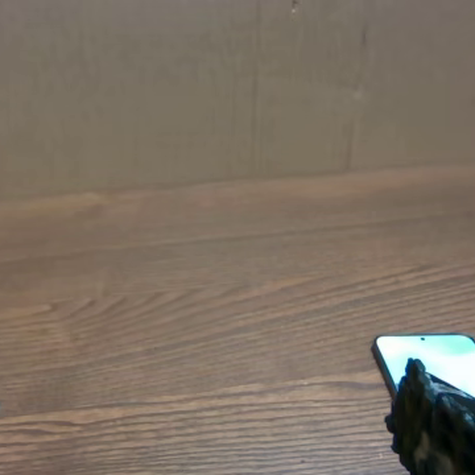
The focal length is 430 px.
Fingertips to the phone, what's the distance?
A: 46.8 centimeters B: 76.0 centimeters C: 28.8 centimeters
C: 28.8 centimeters

